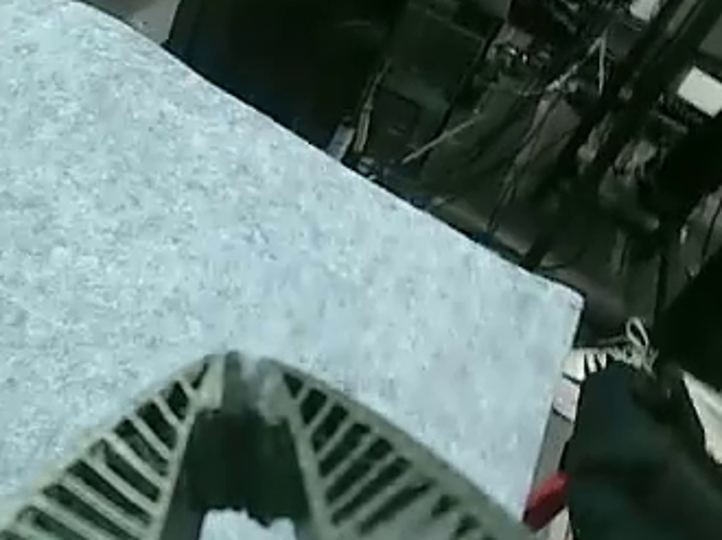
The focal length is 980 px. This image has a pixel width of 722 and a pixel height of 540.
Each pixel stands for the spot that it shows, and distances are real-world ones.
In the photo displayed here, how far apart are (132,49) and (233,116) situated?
0.059 meters

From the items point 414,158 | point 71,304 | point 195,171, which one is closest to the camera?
point 71,304

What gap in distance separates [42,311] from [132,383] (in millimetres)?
40

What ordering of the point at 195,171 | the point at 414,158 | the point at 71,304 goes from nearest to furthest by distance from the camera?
the point at 71,304 < the point at 195,171 < the point at 414,158

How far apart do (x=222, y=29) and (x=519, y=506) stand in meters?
0.973

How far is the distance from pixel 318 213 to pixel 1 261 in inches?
5.68

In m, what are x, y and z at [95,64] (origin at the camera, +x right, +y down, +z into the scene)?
(-0.121, -0.093, 0.439)

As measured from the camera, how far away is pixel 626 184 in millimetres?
1992

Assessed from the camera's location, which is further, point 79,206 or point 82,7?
point 82,7

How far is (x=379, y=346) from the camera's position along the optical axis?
400 millimetres

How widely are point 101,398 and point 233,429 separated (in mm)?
220

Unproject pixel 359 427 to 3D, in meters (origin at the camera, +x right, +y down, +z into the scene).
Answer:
(0.000, 0.018, 0.114)

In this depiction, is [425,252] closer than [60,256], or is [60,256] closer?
[60,256]

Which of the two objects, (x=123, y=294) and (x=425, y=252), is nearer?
(x=123, y=294)

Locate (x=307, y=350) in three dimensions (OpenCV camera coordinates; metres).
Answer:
(-0.021, 0.031, 0.381)

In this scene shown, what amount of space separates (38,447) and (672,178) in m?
1.741

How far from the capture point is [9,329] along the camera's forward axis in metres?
0.330

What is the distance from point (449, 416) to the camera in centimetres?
39.2

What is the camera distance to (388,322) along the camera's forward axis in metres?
0.411

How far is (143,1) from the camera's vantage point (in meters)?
1.397

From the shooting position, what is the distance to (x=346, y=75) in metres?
1.740

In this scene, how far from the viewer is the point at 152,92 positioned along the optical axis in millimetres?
443

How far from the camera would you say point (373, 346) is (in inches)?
15.68
